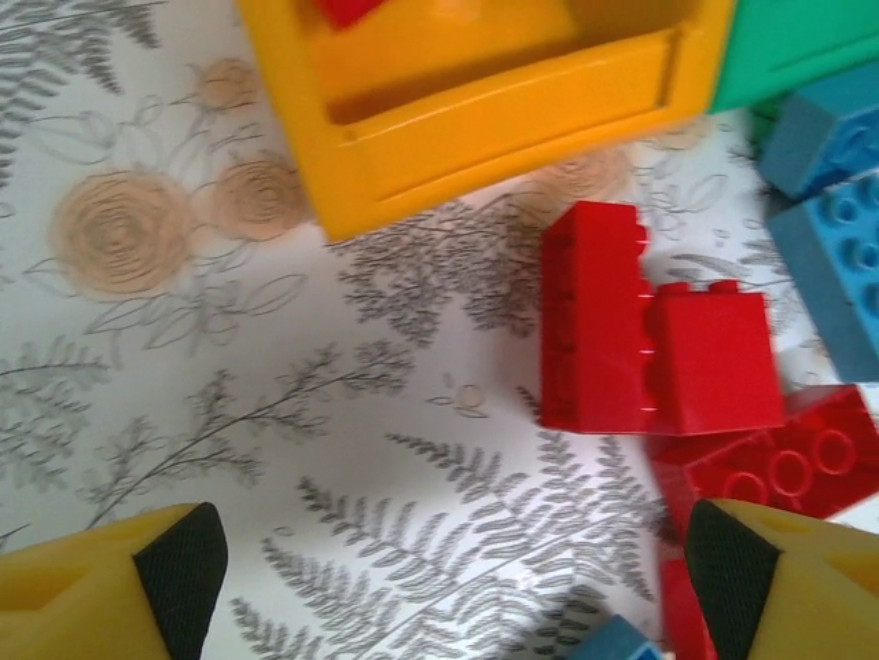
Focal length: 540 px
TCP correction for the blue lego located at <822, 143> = right: 12 centimeters, then up: 5 centimeters
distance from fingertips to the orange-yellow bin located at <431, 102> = 10 centimeters
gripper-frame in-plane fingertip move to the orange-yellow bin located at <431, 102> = left: 1 centimeter, then up: 6 centimeters
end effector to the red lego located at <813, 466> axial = 6 centimeters
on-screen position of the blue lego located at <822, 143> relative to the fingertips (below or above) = above
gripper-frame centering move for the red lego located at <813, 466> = right: 11 centimeters, then down: 3 centimeters
